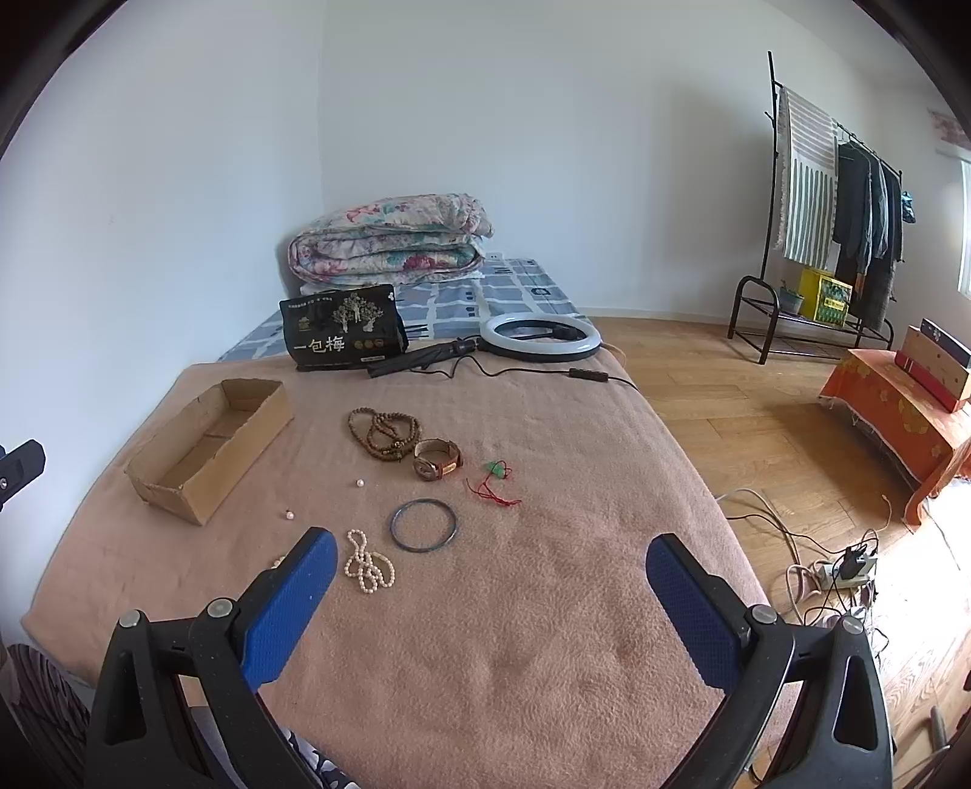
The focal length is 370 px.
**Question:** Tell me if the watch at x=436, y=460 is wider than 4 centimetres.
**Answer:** Yes.

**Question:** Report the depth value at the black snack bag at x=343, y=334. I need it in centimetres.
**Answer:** 64.4 centimetres.

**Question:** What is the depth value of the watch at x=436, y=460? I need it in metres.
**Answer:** 0.459 metres.

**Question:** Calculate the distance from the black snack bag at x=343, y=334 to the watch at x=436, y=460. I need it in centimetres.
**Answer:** 34.5 centimetres.

